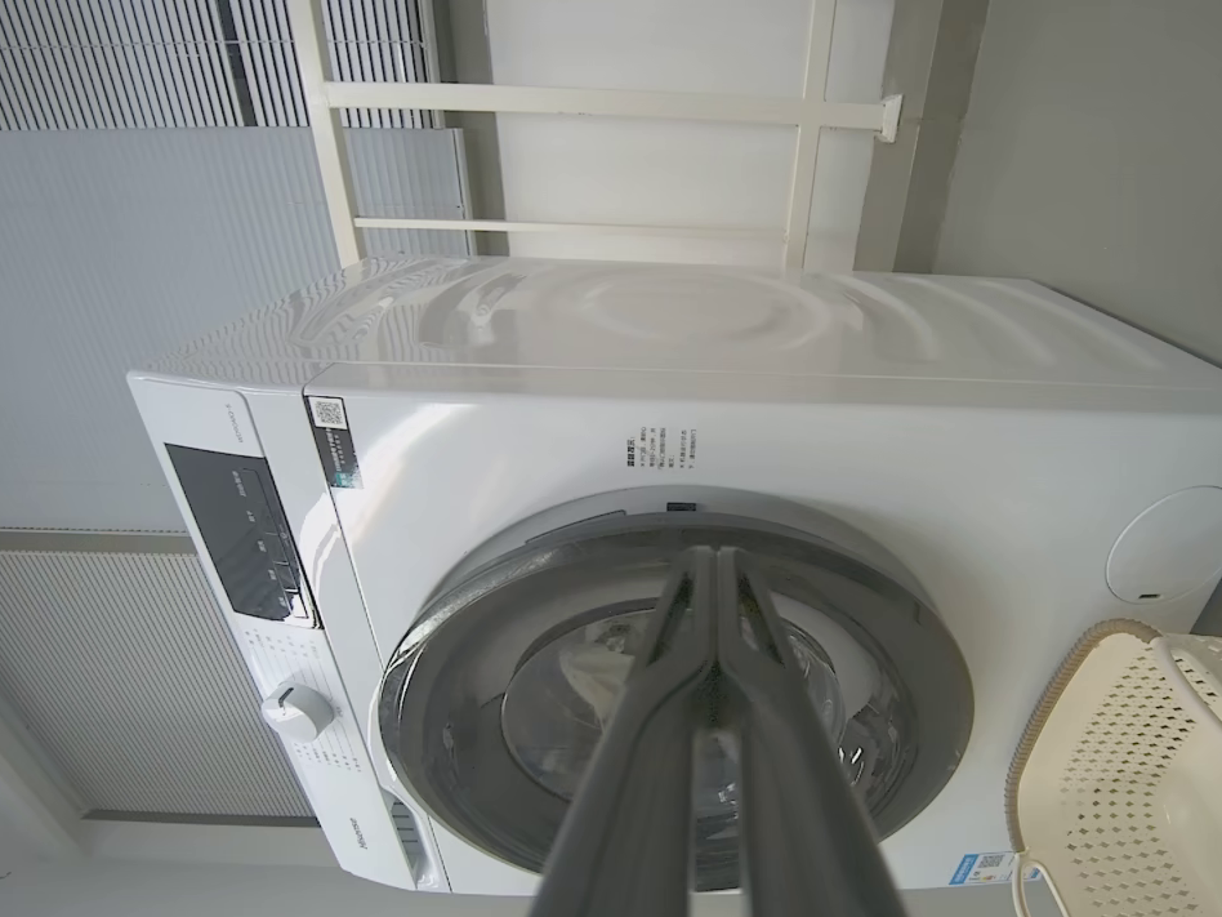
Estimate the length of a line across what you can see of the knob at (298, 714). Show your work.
True size ≈ 5.1 cm
Edges: (274, 690), (318, 733)
Apparent size = sqrt((318 - 274)^2 + (733 - 690)^2) = 62 px
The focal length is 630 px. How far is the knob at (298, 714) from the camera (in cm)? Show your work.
Depth = focal length * true size / apparent size = 630 * 5.1 / 62 = 51.8 cm
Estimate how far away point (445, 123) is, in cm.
101.4
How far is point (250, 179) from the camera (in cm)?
103.0
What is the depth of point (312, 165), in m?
1.026
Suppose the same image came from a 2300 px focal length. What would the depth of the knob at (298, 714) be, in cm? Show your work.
Depth = focal length * true size / apparent size = 2300 * 5.1 / 62 = 189.2 cm
